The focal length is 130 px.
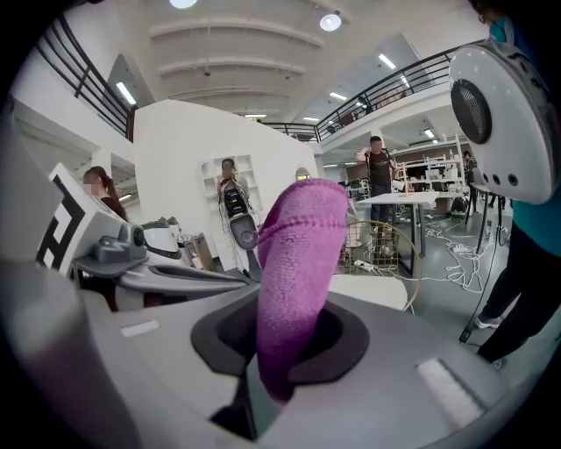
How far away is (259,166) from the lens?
2.48 metres

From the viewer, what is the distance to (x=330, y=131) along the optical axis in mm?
4664

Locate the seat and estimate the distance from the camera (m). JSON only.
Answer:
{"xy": [382, 288], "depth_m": 0.506}

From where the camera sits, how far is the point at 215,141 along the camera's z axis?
2.06 meters

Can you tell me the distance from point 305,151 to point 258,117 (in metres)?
5.15

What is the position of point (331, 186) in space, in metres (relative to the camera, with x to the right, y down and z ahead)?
(0.029, -0.021, 0.073)

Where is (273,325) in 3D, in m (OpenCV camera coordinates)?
(-0.005, 0.056, 0.060)

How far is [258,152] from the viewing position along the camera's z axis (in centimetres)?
245.1

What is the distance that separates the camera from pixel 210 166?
2060mm

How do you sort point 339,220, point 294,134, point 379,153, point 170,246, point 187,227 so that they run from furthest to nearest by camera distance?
point 294,134 → point 187,227 → point 379,153 → point 170,246 → point 339,220

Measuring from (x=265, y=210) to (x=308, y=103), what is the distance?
5.61 metres

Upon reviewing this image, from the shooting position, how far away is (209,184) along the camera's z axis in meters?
2.08

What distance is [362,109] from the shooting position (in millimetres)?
3035

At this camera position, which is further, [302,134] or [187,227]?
[302,134]

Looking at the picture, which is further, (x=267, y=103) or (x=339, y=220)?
(x=267, y=103)

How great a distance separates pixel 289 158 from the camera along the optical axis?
2.80 meters

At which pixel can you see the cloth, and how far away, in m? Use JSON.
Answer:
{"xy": [296, 255], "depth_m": 0.062}

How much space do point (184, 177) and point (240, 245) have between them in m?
1.57

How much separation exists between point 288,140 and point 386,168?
2107 millimetres
